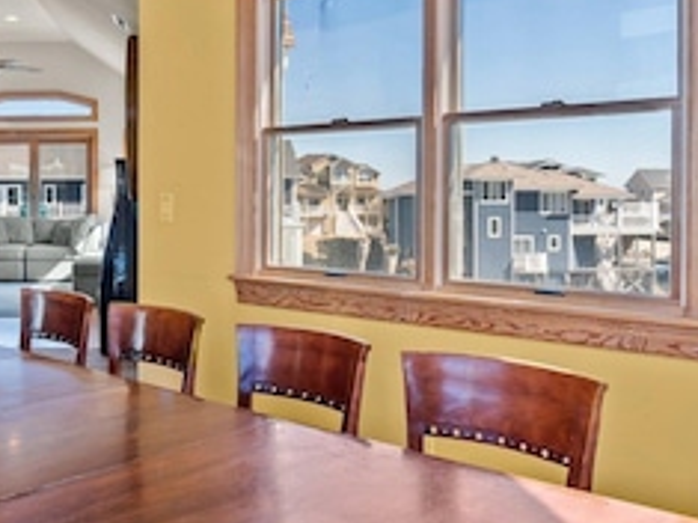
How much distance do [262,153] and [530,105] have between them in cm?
106

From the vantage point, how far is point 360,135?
3.33 metres

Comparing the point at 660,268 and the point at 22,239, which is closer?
the point at 660,268

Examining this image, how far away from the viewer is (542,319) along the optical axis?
2.82 m

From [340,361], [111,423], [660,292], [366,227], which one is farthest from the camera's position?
[366,227]

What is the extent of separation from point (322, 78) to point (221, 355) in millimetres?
1207

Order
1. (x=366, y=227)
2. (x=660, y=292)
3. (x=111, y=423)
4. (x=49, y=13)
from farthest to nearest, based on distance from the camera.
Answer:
(x=49, y=13), (x=366, y=227), (x=660, y=292), (x=111, y=423)

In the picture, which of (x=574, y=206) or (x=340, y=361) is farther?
(x=574, y=206)

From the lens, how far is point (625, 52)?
2765 mm

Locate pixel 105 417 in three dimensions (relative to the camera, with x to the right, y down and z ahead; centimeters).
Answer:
(-51, 32, 172)

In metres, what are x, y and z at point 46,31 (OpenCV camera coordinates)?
(-4.01, -3.08, 10.67)

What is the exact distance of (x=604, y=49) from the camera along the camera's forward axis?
9.20 feet

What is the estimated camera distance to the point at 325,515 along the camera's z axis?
1.30m

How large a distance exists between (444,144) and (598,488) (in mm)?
1169

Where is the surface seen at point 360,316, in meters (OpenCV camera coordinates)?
(0.02, 0.19, 3.20)

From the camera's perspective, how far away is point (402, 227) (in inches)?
128

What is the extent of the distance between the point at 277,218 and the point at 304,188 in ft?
0.54

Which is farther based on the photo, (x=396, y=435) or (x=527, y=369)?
(x=396, y=435)

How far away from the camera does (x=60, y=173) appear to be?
11735 millimetres

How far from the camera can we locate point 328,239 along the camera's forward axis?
3450 mm

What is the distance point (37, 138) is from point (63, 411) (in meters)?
10.8

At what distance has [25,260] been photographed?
994 cm

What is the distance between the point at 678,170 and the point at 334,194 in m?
1.22
